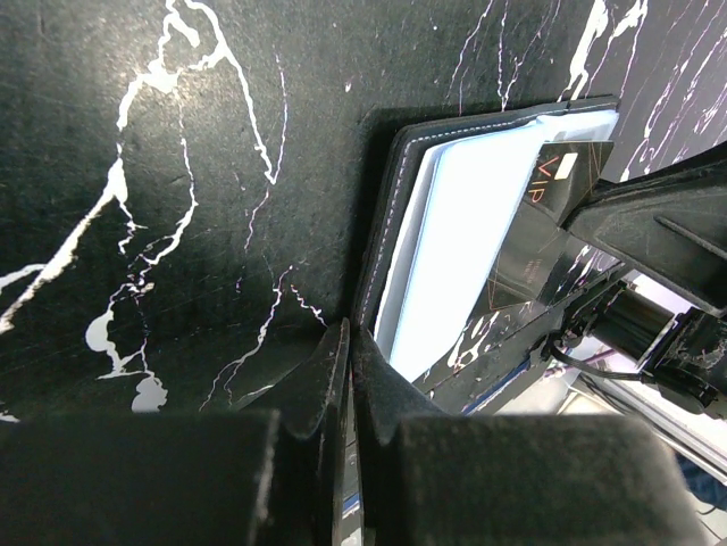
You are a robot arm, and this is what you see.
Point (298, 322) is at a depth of 5 inches.
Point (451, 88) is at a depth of 5 inches.
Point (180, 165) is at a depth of 3 inches.
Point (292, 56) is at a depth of 3 inches.
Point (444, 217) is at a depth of 5 inches.
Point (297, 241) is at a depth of 4 inches.
